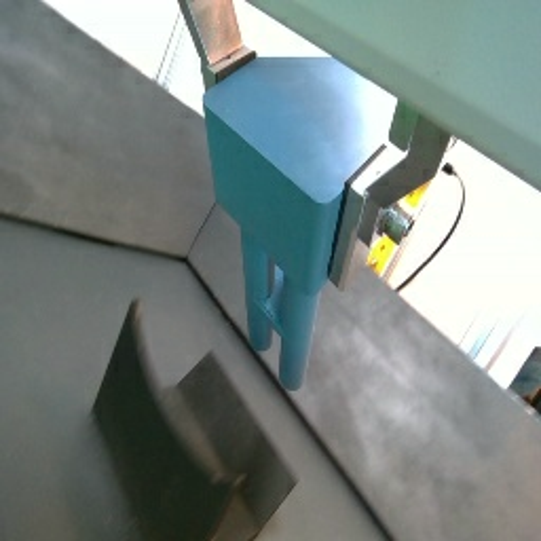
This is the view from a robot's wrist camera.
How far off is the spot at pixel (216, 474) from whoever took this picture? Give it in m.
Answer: The spot at pixel (216, 474) sits about 0.174 metres away.
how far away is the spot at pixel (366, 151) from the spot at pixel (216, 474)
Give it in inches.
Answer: Approximately 5.5 inches.
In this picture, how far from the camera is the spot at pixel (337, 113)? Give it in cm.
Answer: 13.2 centimetres.
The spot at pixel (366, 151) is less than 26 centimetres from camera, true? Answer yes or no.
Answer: yes
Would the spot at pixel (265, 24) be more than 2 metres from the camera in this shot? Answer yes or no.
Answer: no
